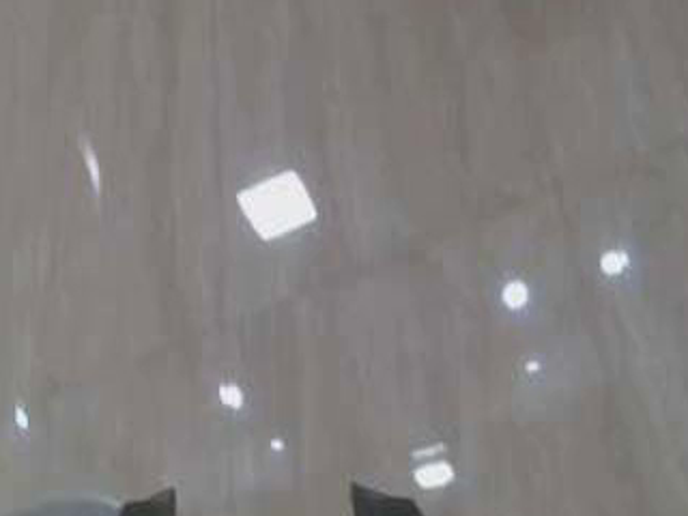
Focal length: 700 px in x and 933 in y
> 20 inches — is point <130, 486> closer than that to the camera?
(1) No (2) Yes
1
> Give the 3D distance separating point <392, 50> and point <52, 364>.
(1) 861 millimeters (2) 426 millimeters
2
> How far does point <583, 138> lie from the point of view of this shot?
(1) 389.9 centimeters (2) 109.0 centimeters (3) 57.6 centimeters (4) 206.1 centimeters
3
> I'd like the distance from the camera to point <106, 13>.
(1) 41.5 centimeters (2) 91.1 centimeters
2
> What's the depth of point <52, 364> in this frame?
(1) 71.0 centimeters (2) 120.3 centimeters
1
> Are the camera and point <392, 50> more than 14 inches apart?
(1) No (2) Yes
2
